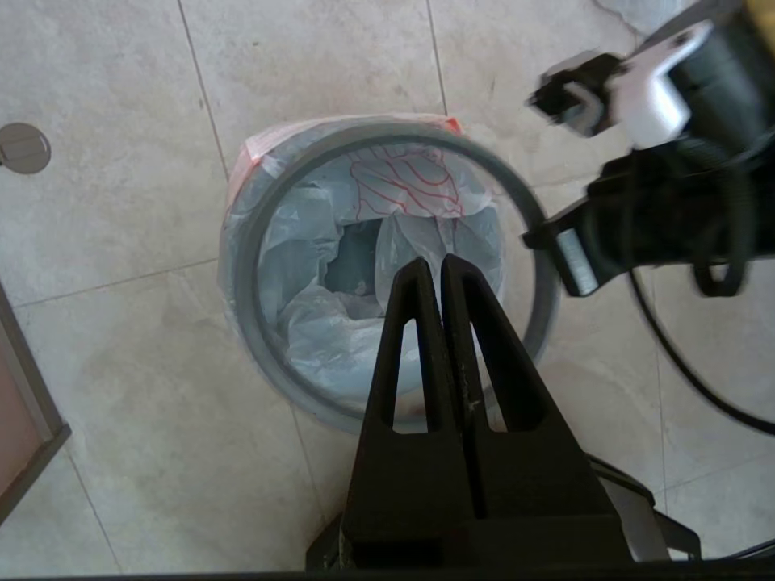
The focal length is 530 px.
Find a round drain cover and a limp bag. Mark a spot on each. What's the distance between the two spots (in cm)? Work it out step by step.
Round drain cover: at (22, 144), depth ≈ 62.7 cm
Limp bag: at (391, 206), depth ≈ 52.3 cm
Gap across the image ≈ 45.4 cm
Depth gap = 62.7 − 52.3 = 10.4 cm
Straight-line distance = √(gap across the image² + depth gap²) = √(45.4² + 10.4²) = 46.6 cm
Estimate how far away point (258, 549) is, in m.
0.809
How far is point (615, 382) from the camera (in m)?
0.878
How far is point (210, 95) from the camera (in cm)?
65.6
